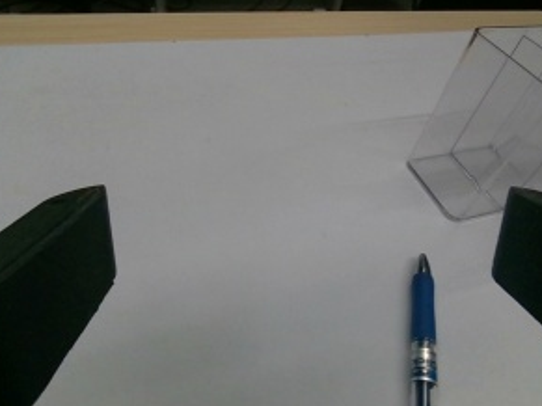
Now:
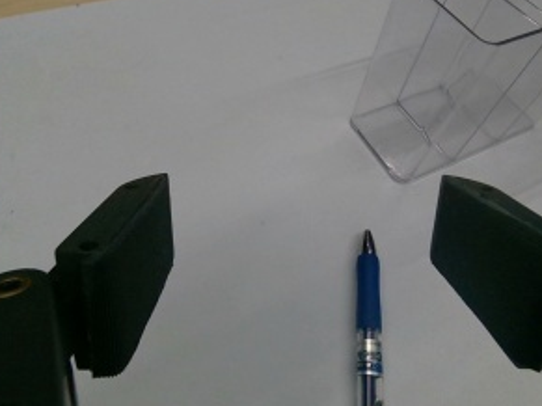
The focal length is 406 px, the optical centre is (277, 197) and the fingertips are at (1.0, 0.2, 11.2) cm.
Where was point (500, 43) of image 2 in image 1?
out of view
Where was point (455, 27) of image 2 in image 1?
[520, 76]
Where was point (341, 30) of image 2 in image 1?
[399, 92]
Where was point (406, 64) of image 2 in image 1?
[460, 123]
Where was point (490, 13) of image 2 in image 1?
out of view
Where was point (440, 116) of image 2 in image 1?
[489, 170]
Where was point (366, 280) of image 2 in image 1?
[421, 296]
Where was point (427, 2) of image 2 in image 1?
[495, 55]
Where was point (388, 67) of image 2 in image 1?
[443, 124]
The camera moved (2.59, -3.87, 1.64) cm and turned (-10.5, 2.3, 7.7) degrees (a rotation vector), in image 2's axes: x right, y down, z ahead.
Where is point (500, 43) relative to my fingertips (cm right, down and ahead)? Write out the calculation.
Match in image 1: out of view, so can't triangulate
Depth by eye: about 16.4 cm
Right of the camera = (x - centre x) * depth / focal length = (500 - 277) * 16.4 / 406 = 9.0 cm
Down from the camera = (y - centre y) * depth / focal length = (43 - 197) * 16.4 / 406 = -6.2 cm
Offset = (right, down, depth) - fingertips = (9.0, -6.2, 16.4) - (1.0, 0.2, 11.2) = (8.0, -6.4, 5.2) cm
Between the fingers? no
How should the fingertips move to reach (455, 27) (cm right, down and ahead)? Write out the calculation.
Match in image 1: (520, 76)
Lens distortion: small
Without the rotation = (520, 76) rotated by (10.5, -2.3, -7.7) degrees = (493, -40)
Disparity in y = -40 - 27 = -67 px
Pixels from centre = -40 - 197 = -237 px
Depth = (focal length * move down - pixels from centre * move ahead) / disparity = (406 * (-3.87) - (-237) * 1.64) / (-67) = (-1571.22 - (-388.68)) / (-67) = -1182.54 / (-67) = 17.6 cm
Right of the camera: about 7.8 cm
Down from the camera: about -7.5 cm
Offset = (right, down, depth) - fingertips = (7.8, -7.5, 17.6) - (1.0, 0.2, 11.2) = (6.8, -7.7, 6.4) cm
Between the fingers? no
